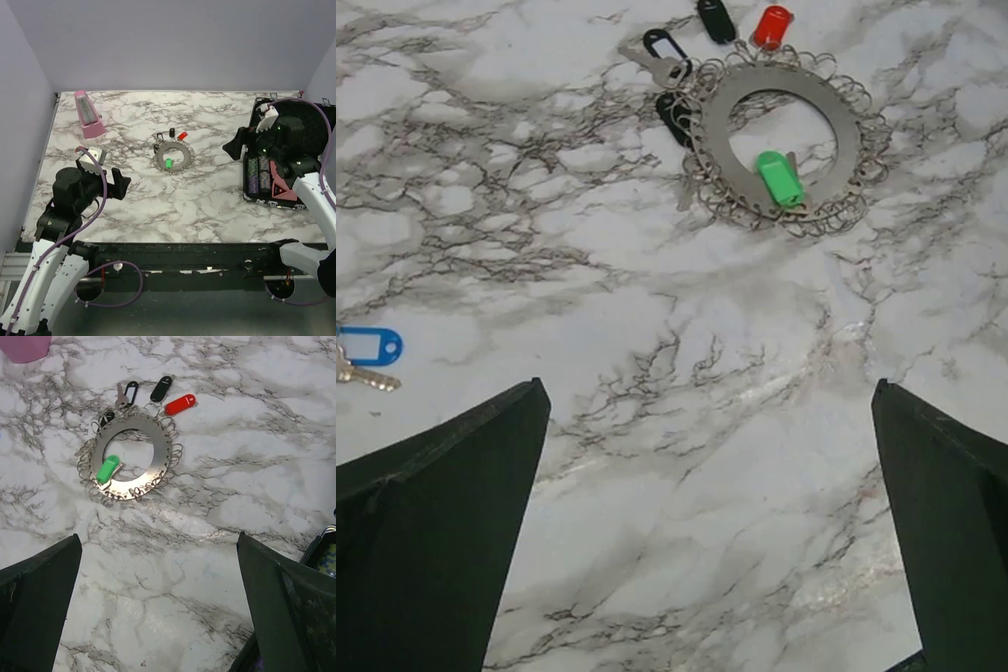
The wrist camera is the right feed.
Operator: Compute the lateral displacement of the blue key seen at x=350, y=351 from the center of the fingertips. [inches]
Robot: left by 8.3 in
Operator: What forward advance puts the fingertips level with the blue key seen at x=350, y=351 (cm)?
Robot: 11.6 cm
